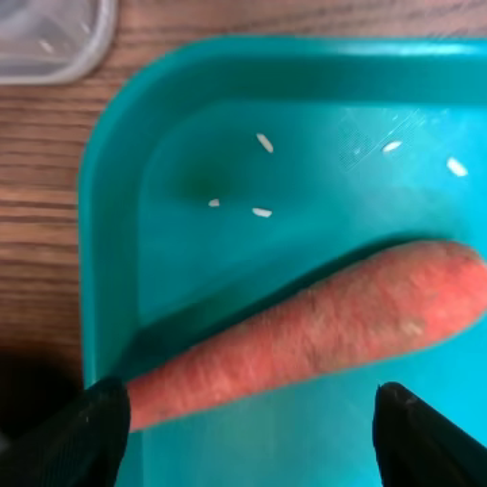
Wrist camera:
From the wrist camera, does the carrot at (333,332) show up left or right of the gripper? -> right
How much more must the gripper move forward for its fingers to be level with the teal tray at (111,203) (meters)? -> 0.054
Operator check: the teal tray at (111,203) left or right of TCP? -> left
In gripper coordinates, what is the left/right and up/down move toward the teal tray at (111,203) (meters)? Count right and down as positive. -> -0.042, -0.025
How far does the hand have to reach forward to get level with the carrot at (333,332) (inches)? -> 1.0
